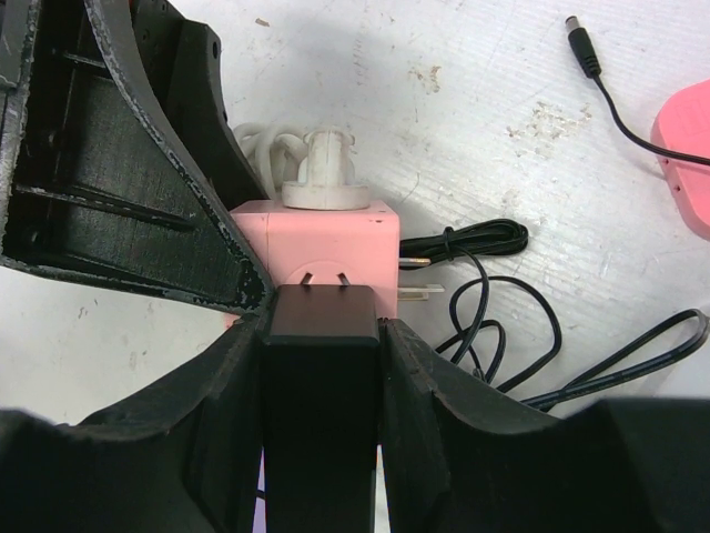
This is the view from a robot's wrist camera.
the black plug camera distance: 12 centimeters
distance from camera to point (473, 220): 25 centimeters
